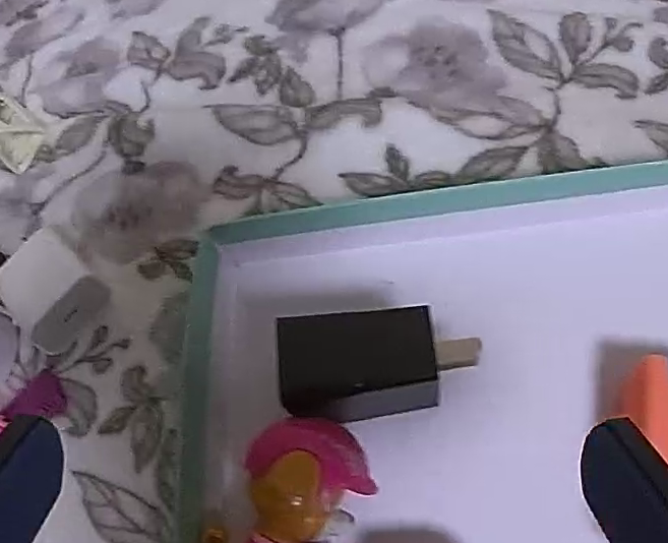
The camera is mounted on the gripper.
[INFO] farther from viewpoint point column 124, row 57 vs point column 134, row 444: point column 124, row 57
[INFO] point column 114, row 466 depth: 24.0 centimetres
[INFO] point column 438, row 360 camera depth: 20.6 centimetres
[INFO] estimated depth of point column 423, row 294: 24.4 centimetres
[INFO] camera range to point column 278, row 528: 18.0 centimetres
